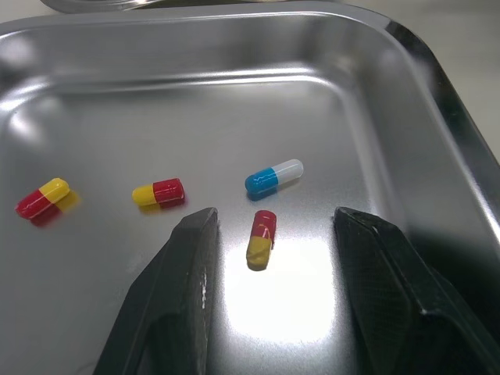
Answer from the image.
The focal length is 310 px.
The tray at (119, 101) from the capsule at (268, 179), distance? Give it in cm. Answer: 8.9 centimetres
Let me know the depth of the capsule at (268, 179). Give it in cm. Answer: 10.9 centimetres
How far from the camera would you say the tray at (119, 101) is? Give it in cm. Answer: 14.8 centimetres
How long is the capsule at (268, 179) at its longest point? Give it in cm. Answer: 2.3 centimetres
